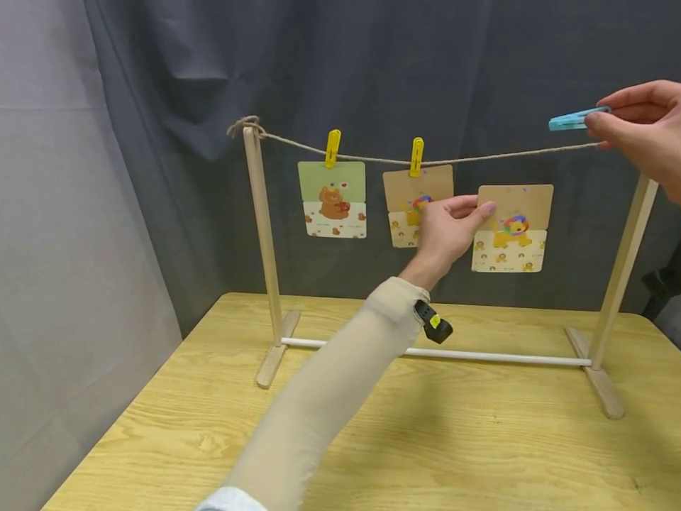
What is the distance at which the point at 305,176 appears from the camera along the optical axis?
512 millimetres

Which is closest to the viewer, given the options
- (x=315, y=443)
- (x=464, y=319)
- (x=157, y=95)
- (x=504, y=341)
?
(x=315, y=443)

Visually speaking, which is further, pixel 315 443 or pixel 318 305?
pixel 318 305

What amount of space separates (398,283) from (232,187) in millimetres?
507

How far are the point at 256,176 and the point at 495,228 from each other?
0.35 metres

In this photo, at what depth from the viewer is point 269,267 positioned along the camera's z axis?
2.014 feet

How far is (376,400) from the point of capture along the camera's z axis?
0.58 meters

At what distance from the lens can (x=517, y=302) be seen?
0.78m

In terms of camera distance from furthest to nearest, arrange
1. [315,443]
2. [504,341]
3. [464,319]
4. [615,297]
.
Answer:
[464,319] > [504,341] > [615,297] > [315,443]

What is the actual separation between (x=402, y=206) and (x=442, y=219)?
96mm

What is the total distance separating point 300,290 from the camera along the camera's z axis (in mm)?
885

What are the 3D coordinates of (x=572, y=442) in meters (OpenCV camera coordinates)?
(0.339, 0.304, 0.489)

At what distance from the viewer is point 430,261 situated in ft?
1.31

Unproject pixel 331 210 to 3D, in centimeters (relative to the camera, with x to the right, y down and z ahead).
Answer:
(-1.3, -7.7, 53.4)

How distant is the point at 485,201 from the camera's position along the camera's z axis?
446mm

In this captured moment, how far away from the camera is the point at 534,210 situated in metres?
0.44

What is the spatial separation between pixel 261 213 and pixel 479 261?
1.108ft

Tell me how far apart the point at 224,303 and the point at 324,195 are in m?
0.49

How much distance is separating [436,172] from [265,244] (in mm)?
300

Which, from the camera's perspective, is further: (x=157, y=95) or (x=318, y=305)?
(x=318, y=305)

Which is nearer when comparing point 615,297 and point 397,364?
point 615,297

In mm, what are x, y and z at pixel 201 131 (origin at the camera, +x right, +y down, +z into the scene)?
(-250, -248, 642)

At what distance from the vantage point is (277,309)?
0.66 m
